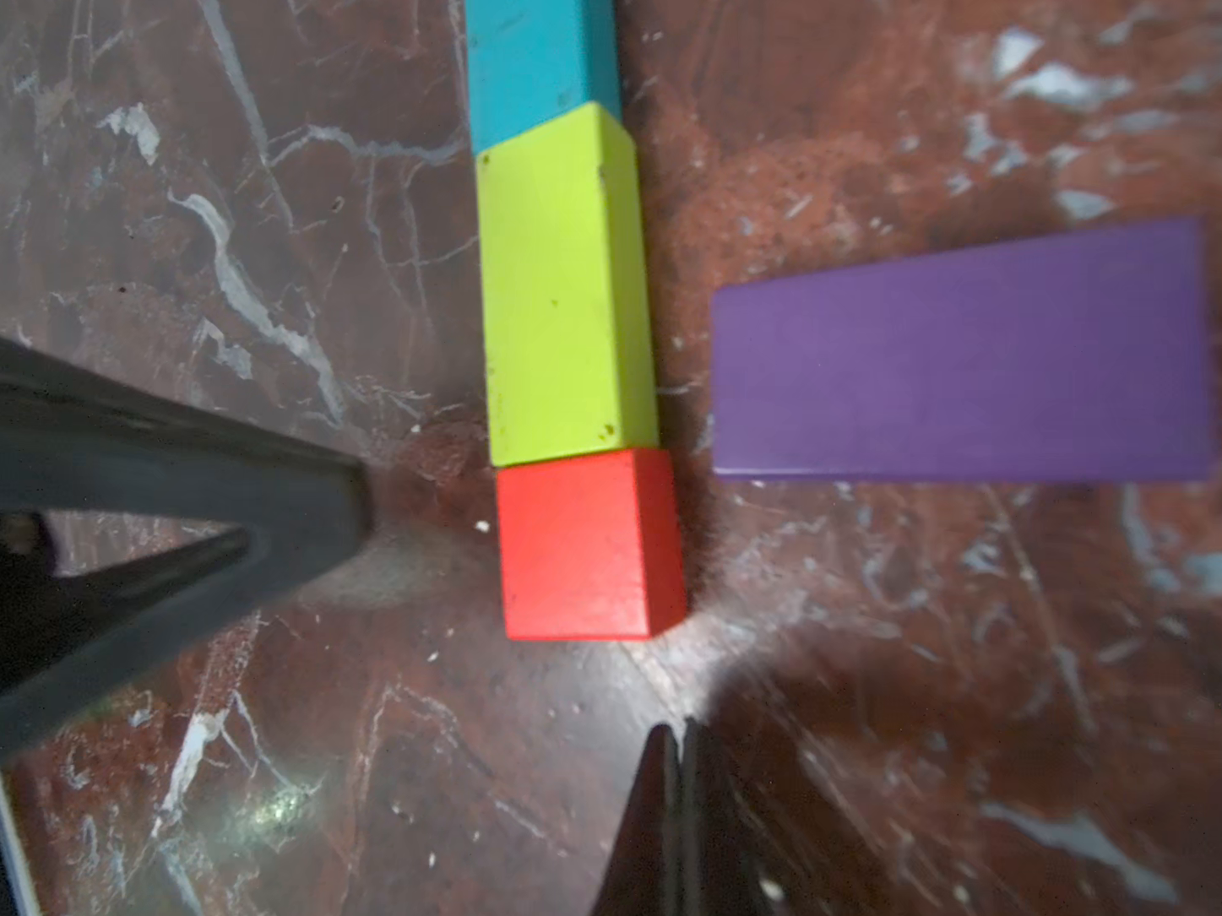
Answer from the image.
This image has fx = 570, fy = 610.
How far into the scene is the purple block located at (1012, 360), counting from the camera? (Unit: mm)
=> Approximately 73 millimeters.
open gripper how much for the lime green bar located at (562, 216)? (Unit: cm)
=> Approximately 3.2 centimeters.
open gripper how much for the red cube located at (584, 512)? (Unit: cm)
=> About 3.3 centimeters.
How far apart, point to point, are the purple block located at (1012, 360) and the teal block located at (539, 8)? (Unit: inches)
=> It's about 4.1 inches.
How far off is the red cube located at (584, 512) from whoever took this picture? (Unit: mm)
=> I'd estimate 99 millimeters.
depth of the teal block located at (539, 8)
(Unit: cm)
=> Close to 11.1 centimeters.
